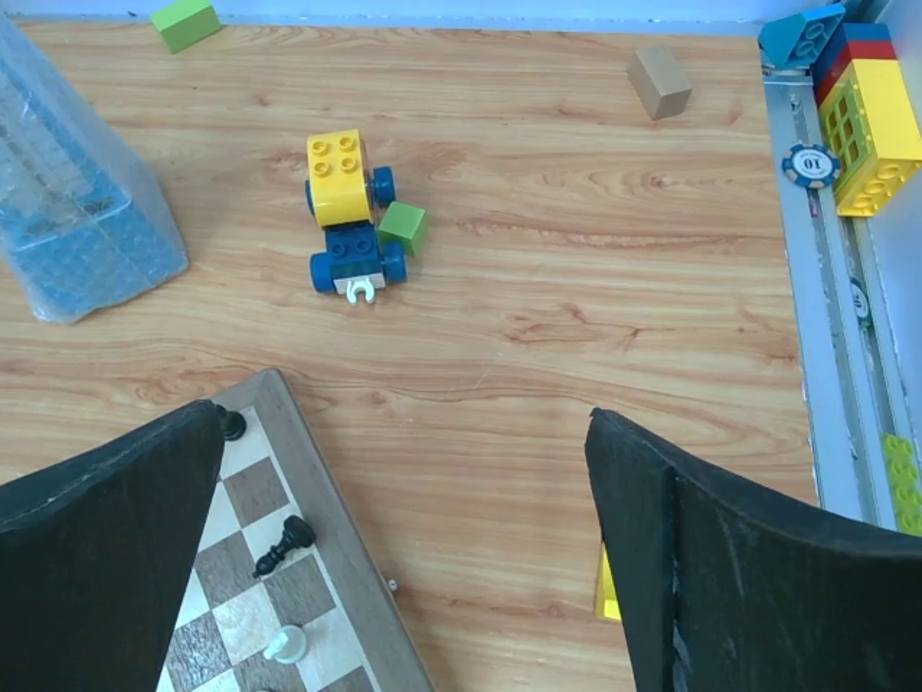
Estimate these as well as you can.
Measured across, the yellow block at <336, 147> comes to 31 mm.
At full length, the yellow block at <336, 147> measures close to 55 mm.
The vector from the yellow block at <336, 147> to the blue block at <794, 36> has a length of 377 mm.
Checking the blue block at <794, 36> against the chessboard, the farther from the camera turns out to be the blue block.
